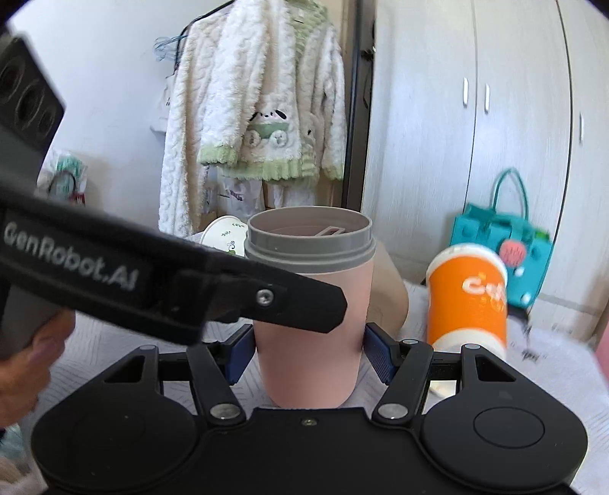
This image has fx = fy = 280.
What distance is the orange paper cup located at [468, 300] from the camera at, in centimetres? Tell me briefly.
Close to 18.5 cm.

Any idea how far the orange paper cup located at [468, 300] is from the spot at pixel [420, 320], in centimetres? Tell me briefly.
Best guess: 8.6 cm.

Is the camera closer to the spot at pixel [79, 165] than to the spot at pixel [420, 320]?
no

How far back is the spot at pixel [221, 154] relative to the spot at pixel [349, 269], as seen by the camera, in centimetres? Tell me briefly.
Just about 51.0 cm.

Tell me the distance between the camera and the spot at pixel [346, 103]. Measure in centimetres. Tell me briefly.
Looks like 86.1 cm.

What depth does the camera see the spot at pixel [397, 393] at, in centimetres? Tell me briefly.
Looks like 6.3 cm.

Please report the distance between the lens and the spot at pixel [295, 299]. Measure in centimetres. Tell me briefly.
That's 7.5 cm.

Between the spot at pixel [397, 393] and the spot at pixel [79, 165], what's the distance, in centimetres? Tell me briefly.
Estimated: 130.4 cm.

